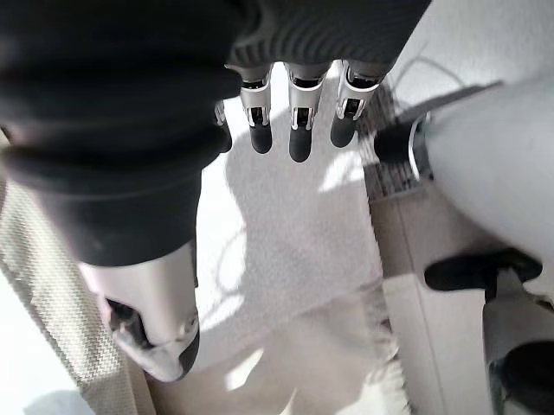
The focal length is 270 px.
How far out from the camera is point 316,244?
14.75 inches

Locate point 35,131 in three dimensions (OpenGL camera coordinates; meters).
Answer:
(-0.042, 0.016, -0.050)

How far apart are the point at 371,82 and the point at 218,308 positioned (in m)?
0.305

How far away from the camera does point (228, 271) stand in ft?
1.148

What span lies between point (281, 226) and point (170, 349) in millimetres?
282

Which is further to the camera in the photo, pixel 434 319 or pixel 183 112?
pixel 434 319

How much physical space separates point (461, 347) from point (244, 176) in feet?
2.193

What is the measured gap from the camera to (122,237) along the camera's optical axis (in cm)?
6.6

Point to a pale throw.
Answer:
(286, 251)

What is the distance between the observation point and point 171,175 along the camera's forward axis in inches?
2.53

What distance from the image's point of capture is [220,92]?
64 mm

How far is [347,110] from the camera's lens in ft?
0.471

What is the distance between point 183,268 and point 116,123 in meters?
0.043

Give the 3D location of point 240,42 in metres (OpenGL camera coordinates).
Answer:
(-0.006, 0.045, -0.069)

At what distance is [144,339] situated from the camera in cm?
8.0

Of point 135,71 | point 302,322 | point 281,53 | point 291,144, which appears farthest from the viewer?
point 302,322

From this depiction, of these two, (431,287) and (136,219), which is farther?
(431,287)

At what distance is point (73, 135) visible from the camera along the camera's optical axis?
5.2 centimetres
